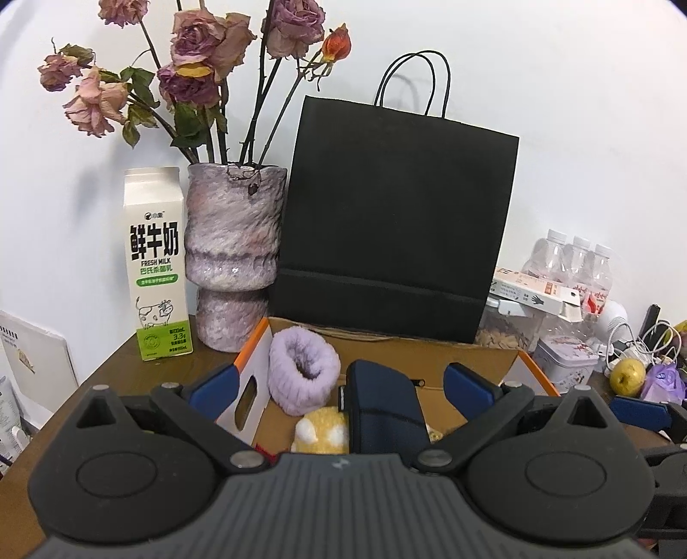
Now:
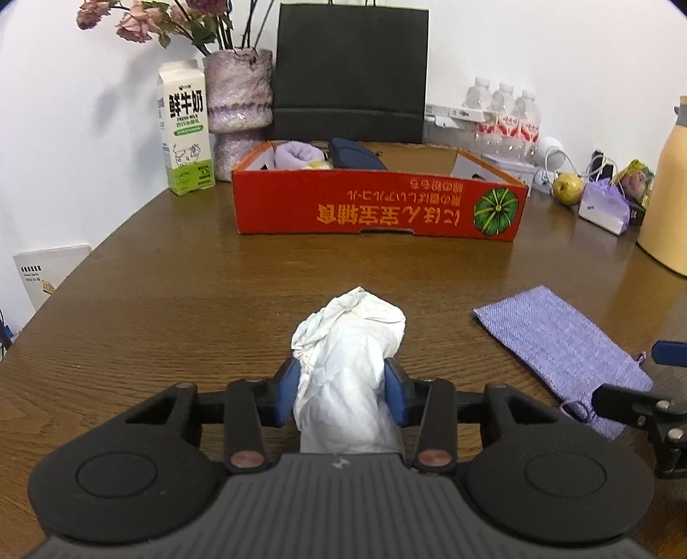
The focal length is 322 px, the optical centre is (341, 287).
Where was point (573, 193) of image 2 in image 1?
[633, 388]
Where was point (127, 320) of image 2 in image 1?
out of view
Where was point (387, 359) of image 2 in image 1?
out of view
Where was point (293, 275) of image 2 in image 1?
out of view
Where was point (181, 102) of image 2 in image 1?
[148, 238]
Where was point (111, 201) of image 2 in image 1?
[87, 304]
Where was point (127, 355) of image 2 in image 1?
out of view
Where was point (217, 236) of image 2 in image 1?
hidden
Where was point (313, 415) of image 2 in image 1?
out of view
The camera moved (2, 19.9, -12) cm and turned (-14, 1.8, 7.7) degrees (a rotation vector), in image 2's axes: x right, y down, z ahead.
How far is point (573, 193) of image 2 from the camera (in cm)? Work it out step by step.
Same point in image 1: (633, 388)
Lens distortion: too large to triangulate
Estimated depth ≈ 49.8 cm
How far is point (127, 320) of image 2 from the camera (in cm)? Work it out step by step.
Same point in image 1: out of view, so can't triangulate
Estimated depth ≈ 21.2 cm
